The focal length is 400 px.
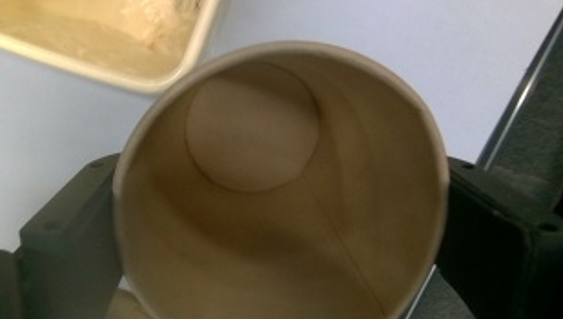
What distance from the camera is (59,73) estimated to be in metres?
0.33

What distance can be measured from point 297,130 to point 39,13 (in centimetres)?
23.8

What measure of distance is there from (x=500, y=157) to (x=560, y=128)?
19.2 centimetres

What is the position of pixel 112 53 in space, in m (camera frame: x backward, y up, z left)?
(-0.262, 0.073, 0.118)

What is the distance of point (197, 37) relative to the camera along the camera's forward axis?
0.686ft

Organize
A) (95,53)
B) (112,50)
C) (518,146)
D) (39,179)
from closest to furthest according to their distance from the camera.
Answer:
(95,53) < (112,50) < (39,179) < (518,146)

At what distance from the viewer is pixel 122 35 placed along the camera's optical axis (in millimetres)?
317

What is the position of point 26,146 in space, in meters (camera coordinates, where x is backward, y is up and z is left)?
(-0.346, 0.012, 0.238)

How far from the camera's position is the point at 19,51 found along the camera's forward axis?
19.6 centimetres

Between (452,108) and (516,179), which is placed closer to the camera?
(452,108)

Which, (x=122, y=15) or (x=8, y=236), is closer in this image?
(x=122, y=15)

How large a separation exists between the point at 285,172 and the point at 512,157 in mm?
1299

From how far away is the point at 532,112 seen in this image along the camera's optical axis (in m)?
1.24

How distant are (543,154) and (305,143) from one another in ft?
4.47

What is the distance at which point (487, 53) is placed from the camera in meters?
0.41

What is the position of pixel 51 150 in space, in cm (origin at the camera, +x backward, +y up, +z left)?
(-35.2, 0.8, 21.6)

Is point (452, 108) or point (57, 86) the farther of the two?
point (452, 108)

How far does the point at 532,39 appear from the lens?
408 mm

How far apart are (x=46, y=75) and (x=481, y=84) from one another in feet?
1.36

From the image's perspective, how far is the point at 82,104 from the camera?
1.130ft

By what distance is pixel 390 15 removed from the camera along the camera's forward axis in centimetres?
37.4

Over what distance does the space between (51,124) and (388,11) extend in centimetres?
32.8

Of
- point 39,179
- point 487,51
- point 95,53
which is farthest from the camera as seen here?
point 487,51
